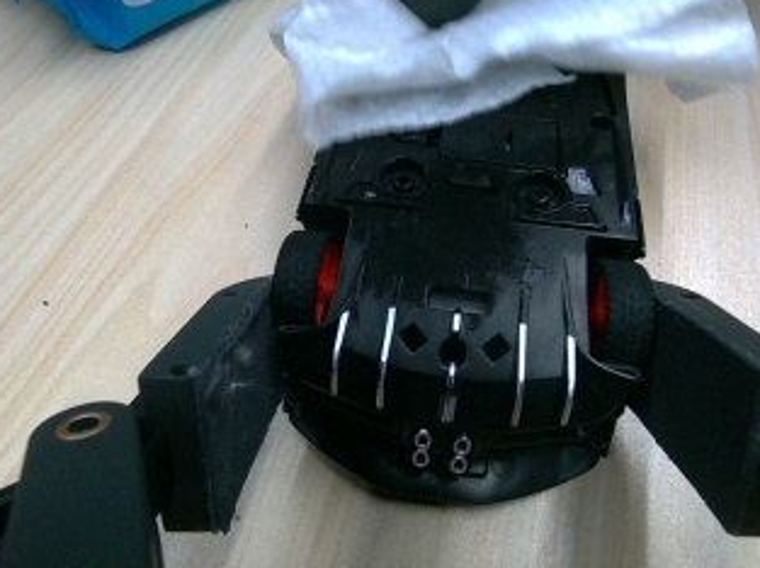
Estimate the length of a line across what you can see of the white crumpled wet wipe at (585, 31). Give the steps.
Real size ≈ 8.5 cm
Edge pixels: (297, 70), (747, 10)
Size in pixels = √((747 − 297)² + (70 − 10)²) = 454 px
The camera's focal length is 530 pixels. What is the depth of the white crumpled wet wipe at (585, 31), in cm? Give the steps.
Distance = focal length × real size ÷ size in pixels = 530 × 8.5 ÷ 454 = 9.9 cm
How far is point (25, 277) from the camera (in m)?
0.142
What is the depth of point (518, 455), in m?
0.087
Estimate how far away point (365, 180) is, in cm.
9.4
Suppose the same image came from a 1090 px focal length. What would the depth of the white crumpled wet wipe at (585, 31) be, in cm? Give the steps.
Distance = focal length × real size ÷ size in pixels = 1090 × 8.5 ÷ 454 = 20.4 cm
